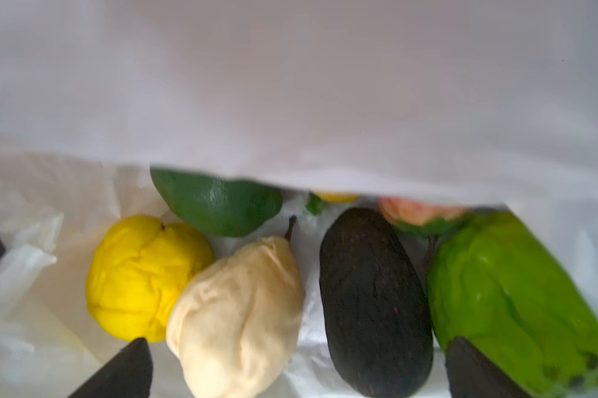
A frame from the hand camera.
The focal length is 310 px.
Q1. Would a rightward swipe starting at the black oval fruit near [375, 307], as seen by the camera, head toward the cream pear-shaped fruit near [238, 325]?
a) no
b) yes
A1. a)

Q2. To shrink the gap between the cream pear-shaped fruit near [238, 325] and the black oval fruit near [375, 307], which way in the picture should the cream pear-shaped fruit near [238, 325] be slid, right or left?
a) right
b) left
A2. a)

